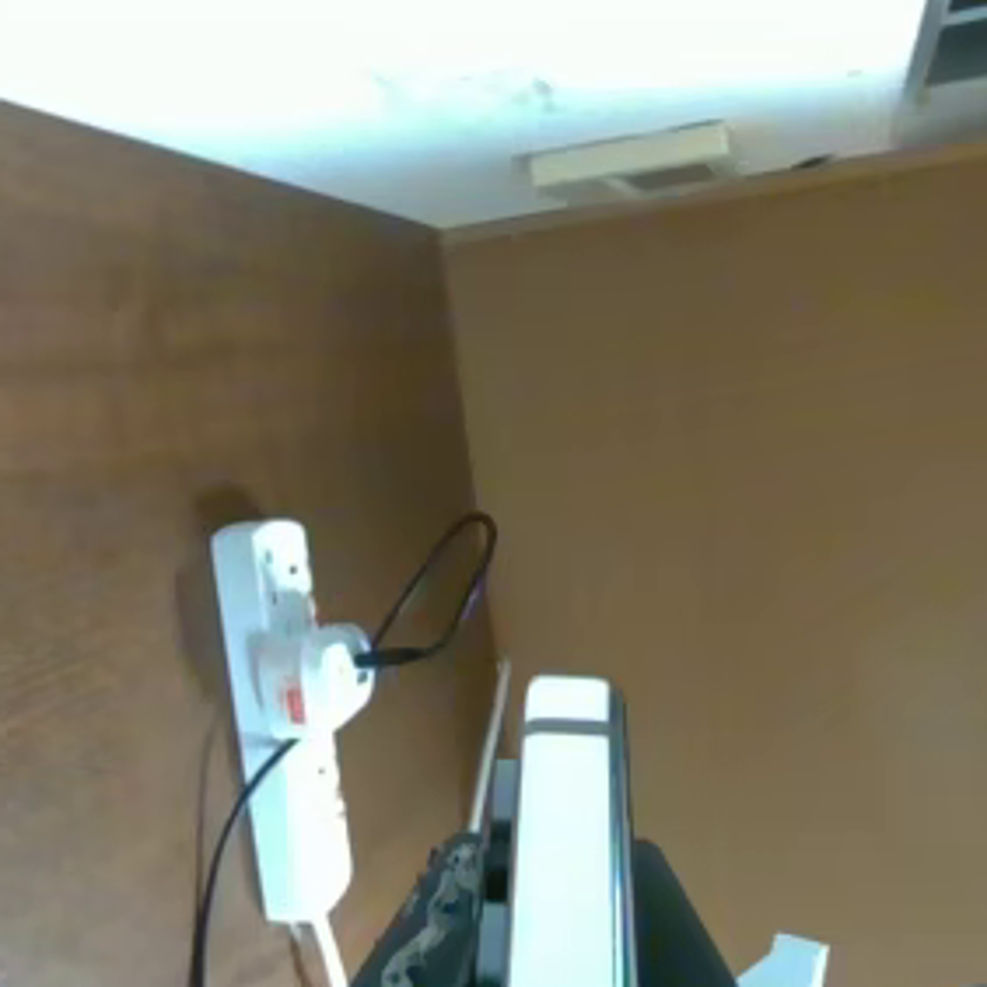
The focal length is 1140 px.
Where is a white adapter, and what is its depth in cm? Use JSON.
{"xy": [292, 656], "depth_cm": 55.0}
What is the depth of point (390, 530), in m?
0.785
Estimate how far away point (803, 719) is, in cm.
91.3
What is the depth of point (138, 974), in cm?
48.0
